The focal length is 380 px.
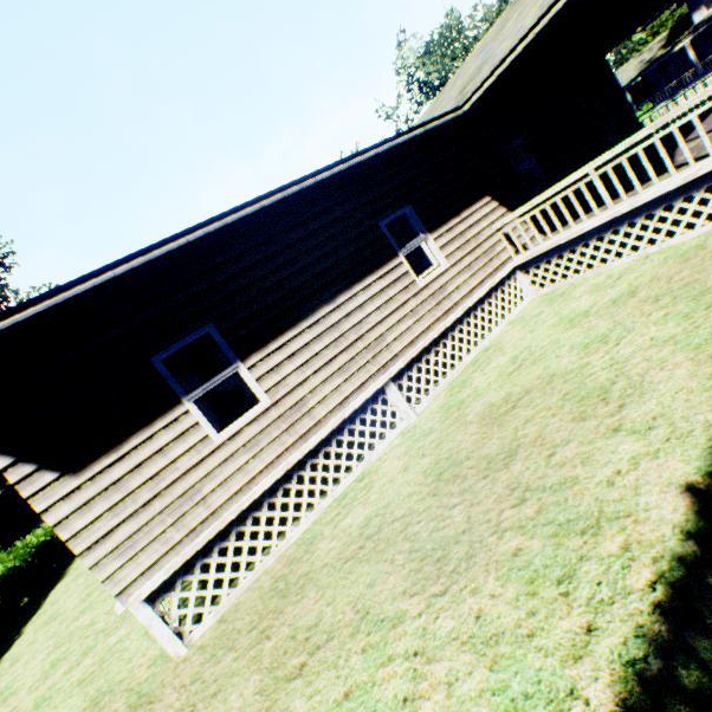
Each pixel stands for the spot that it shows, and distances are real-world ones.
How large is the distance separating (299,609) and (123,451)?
10.3 feet

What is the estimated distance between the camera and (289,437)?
20.4ft

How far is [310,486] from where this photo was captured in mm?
6322

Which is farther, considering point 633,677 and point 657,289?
point 657,289

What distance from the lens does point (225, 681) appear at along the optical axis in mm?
4047

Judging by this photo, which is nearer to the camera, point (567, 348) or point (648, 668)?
point (648, 668)

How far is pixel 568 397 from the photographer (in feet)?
15.6

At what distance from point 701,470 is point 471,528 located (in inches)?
76.5

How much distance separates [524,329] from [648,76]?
1943 inches

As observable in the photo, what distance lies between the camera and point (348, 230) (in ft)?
24.6

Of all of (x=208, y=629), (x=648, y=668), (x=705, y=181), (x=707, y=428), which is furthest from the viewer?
(x=705, y=181)

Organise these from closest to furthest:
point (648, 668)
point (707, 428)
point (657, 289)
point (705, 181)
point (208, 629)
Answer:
point (648, 668), point (707, 428), point (208, 629), point (657, 289), point (705, 181)

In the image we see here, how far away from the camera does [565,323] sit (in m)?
6.88

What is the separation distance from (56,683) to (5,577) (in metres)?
14.0

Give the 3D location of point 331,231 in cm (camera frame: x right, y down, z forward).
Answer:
(-47, -240, 733)

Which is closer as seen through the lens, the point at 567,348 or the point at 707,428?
the point at 707,428

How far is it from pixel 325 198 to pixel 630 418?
20.2ft

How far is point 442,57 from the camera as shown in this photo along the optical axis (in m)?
72.2

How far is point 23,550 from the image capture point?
62.0ft

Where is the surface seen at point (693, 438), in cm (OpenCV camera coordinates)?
(279, 68, 310)

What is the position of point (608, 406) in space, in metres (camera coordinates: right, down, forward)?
(2.76, 0.55, 4.12)

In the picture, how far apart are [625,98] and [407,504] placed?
17.1 meters

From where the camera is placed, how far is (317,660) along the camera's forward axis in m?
3.51
